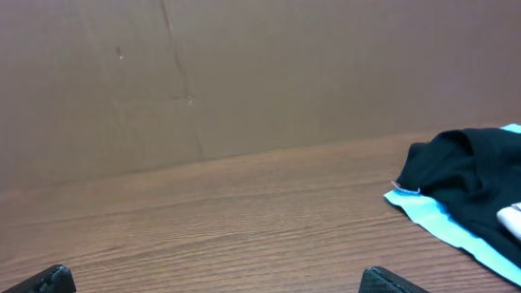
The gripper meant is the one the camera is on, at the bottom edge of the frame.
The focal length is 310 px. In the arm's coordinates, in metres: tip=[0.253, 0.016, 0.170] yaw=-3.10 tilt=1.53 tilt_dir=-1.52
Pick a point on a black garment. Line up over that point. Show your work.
Black garment: pixel (464, 166)
Where the gripper would land: below the image
Error right in the image ≈ 0.266 m
Error up in the image ≈ 0.250 m
Image right, in the arm's axes = (cos(yaw), sin(yaw)) = (cos(-3.10), sin(-3.10)) = (-0.999, -0.042)
Image up, in the arm's axes = (-sin(yaw), cos(yaw)) = (0.042, -0.999)
Move = error right × image right + error up × image up = 0.266 × (-0.999, -0.042) + 0.250 × (0.042, -0.999) = (-0.255, -0.261) m
Goal = tip + move = (0.253, 0.016) + (-0.255, -0.261) = (-0.002, -0.245) m
Distance to move = √((-0.255)² + (-0.261)²) = 0.365 m
Lined up to begin with (within 0.02 m)? 0.365 ≥ 0.02, so no
